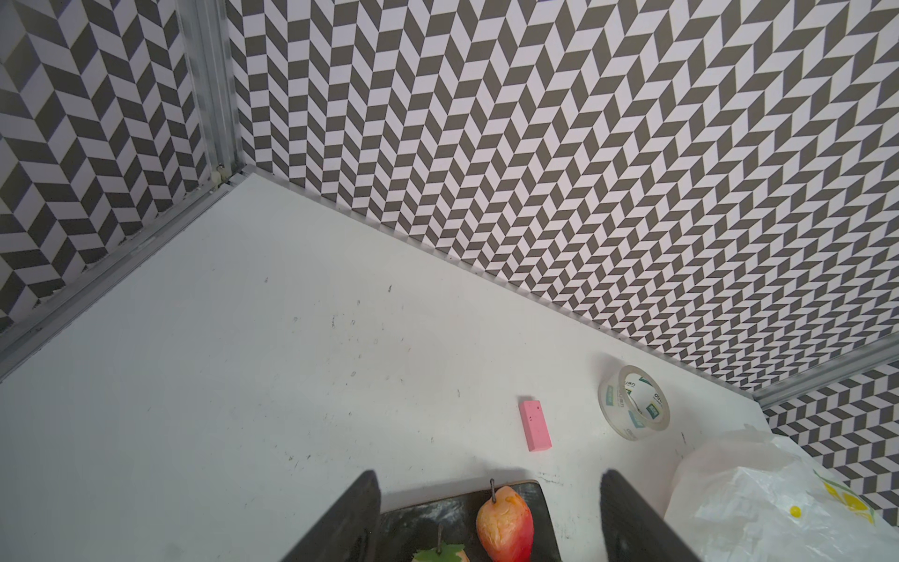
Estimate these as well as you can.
Q1. The black tray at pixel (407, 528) — how much sideways and how much up or down to line up, in mm? Count right and down as positive.
A1. (-66, +226)

Q2. How far is it, along the gripper's heading, from the fingertips to the thin white lemon-printed plastic bag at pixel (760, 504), in mm?
A2. 148

Q3. Is the pink block left or right of the robot hand?
A3. right

